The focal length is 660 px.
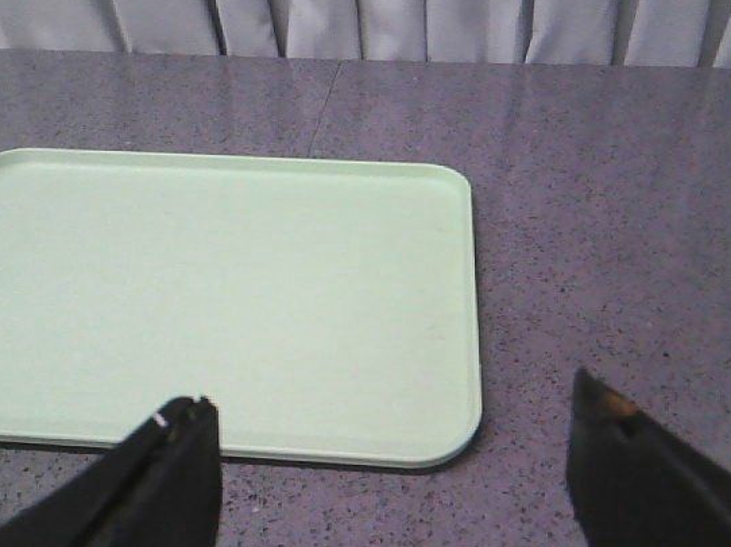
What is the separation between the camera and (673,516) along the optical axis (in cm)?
7.9

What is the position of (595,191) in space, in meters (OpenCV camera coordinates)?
(0.172, -0.061, 0.493)

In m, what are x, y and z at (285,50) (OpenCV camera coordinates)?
(-0.088, -0.244, 0.724)

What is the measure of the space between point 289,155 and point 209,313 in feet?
0.641

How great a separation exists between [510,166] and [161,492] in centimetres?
47.1

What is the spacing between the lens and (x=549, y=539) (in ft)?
0.936

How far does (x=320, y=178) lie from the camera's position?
50.6cm

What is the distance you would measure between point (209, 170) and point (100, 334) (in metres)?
0.179

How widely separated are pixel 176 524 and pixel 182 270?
1.105ft

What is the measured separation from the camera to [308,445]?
1.054 feet

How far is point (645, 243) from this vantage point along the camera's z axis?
0.443 m

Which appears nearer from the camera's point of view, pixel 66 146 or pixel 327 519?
pixel 327 519

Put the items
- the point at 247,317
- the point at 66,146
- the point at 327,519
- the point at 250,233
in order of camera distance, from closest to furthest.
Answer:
1. the point at 327,519
2. the point at 247,317
3. the point at 250,233
4. the point at 66,146

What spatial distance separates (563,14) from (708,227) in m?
0.309

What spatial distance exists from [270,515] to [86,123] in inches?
17.12

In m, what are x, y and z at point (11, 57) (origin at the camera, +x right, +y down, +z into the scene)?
(-0.381, -0.233, 0.722)

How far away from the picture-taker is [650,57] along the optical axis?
67.7cm

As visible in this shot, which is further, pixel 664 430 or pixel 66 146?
pixel 66 146

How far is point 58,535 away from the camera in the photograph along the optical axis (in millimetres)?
74

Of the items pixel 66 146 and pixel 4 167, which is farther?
pixel 66 146

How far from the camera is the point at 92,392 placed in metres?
0.350

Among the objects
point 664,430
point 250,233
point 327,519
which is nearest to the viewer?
point 664,430

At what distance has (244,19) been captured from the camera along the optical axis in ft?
2.281
